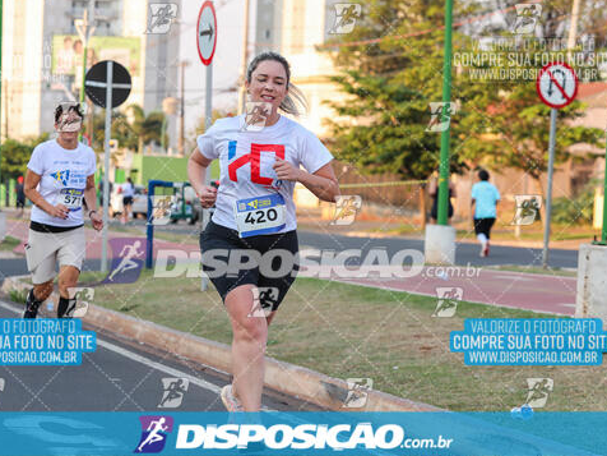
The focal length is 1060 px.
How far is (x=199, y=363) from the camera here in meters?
8.68

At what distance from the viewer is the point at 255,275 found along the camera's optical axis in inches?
212

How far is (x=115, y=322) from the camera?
10837 mm

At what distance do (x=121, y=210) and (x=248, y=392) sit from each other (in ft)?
117

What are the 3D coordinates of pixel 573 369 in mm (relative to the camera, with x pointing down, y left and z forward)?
(967, -1842, 7281)

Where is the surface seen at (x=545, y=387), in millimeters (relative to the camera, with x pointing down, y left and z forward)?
(1011, -1532, 6752)

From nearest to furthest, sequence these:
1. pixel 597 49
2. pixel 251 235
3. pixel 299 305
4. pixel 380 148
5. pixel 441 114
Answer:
pixel 251 235 → pixel 299 305 → pixel 441 114 → pixel 380 148 → pixel 597 49

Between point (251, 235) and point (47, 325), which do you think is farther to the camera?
point (47, 325)

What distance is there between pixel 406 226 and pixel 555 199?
618 centimetres

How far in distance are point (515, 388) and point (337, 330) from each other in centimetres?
284

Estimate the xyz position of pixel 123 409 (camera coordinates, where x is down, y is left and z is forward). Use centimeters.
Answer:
(110, 110, 642)

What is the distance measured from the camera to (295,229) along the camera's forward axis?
5595 mm

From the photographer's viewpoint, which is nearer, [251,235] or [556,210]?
[251,235]

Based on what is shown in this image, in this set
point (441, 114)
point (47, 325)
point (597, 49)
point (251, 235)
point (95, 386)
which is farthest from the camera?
point (597, 49)

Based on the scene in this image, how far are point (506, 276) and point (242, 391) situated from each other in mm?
10780

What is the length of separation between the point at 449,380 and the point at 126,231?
71.7 ft

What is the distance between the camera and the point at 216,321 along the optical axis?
405 inches

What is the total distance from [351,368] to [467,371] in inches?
33.4

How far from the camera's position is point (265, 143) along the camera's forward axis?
5.38m

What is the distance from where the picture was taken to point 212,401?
677 cm

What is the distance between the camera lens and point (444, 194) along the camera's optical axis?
1802cm

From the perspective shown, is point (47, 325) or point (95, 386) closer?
point (95, 386)

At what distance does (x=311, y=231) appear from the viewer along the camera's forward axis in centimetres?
3515
